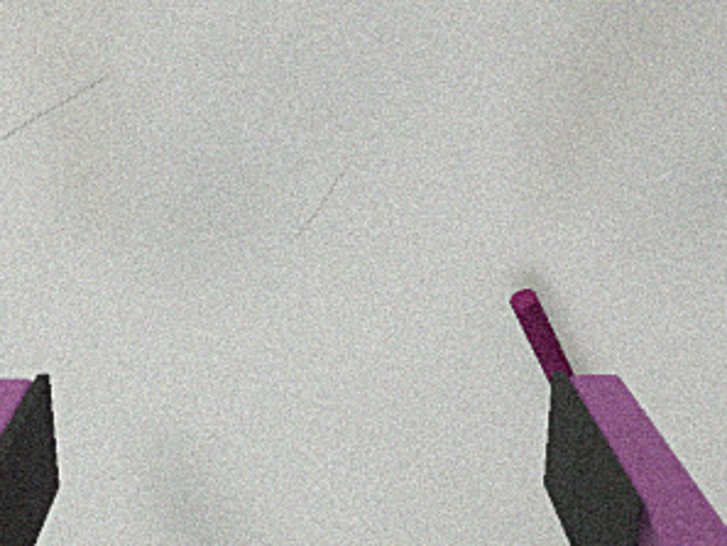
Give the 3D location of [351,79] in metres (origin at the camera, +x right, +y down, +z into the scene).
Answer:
(-0.002, -0.031, 0.138)

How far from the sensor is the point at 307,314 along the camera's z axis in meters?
0.16

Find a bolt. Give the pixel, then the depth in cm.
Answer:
(539, 334), 16.1 cm

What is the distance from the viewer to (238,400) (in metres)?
0.17

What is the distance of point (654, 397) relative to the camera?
0.593 feet

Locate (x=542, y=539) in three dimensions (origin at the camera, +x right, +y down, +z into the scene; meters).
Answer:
(0.037, 0.055, 0.197)

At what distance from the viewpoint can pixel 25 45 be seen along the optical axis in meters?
0.13

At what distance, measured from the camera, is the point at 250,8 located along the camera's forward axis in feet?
0.43

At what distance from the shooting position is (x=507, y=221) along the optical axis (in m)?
0.16

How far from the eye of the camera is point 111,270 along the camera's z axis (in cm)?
15.1

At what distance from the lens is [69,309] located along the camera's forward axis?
0.15 metres
